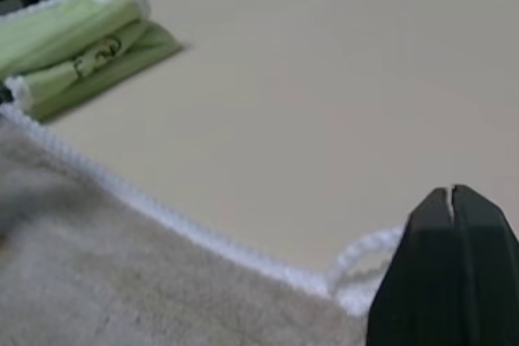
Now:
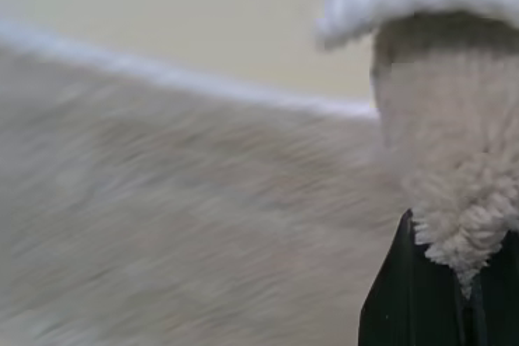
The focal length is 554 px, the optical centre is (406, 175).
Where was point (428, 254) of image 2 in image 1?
on the gripper
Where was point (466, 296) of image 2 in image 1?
on the gripper
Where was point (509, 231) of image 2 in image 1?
on the gripper
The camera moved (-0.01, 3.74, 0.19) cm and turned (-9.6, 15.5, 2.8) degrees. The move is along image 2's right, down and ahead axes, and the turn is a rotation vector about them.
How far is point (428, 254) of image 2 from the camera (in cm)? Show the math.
Match in image 1: it moves with the camera, so can't triangulate
Depth by eye: about 10.2 cm
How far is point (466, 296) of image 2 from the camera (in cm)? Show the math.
Match in image 1: it moves with the camera, so can't triangulate
Depth by eye: about 9.6 cm
